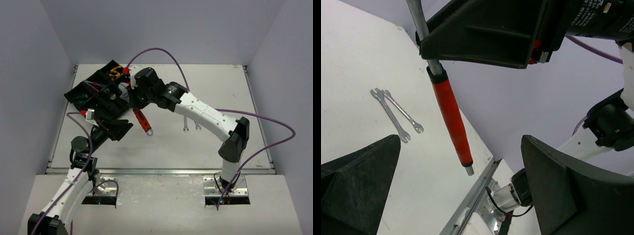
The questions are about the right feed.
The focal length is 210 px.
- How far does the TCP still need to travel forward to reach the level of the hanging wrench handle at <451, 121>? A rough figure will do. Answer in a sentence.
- Along the gripper's pointing direction, the hanging wrench handle at <451, 121> lies ahead of the fingertips by 0.03 metres.
